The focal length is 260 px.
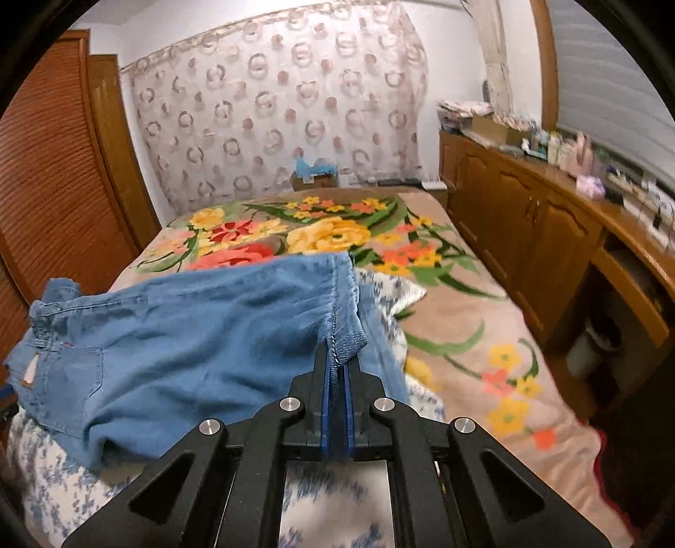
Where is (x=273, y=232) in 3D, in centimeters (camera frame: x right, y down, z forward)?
(-25.2, -22.9, 104.7)

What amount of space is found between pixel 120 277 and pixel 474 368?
4.378 feet

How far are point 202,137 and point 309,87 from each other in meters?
0.861

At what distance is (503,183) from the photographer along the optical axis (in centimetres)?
106.1

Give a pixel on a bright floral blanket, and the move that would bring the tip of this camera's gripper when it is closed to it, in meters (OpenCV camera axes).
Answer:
[464,320], offset (0.303, 0.040, 0.431)

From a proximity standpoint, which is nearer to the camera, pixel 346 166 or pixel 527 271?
pixel 527 271

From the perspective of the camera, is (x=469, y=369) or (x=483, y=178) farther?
(x=483, y=178)

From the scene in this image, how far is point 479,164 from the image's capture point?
1.235 metres

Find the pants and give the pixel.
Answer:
(203,337)

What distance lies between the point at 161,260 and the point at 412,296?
3.287 feet

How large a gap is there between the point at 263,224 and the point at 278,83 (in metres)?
1.160

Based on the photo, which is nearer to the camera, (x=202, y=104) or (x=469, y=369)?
(x=469, y=369)

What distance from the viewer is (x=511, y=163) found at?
0.949m

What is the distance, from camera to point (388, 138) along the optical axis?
165.7cm

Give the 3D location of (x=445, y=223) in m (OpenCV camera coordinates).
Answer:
(0.450, -0.262, 0.982)

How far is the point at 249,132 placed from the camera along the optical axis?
1586 mm

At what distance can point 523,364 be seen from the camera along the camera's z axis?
0.434 m

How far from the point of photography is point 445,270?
28.51 inches

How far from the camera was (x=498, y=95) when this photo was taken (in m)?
1.114
